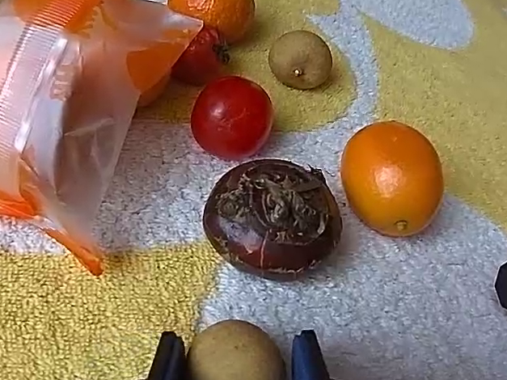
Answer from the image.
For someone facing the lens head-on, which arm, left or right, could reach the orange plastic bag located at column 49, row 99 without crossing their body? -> right
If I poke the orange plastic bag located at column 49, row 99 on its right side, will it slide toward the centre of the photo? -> no
